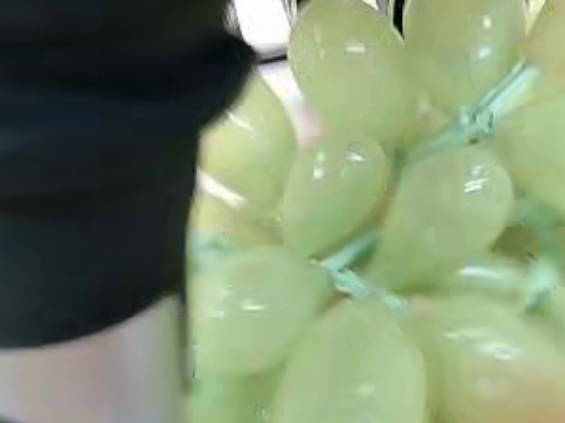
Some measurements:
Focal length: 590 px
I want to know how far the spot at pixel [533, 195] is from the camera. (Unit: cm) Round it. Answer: 12 cm
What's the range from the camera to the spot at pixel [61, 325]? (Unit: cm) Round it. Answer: 6 cm
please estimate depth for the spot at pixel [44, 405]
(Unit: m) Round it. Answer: 0.07 m
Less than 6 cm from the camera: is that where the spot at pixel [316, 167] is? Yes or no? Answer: No
